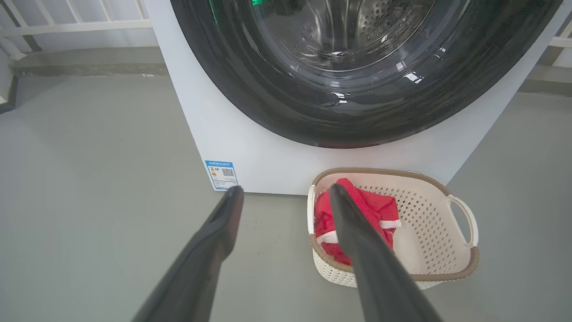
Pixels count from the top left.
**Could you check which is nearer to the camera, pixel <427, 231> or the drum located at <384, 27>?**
The drum located at <384, 27>

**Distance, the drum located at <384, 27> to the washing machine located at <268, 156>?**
32.7cm

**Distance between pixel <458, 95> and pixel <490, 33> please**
8.5cm

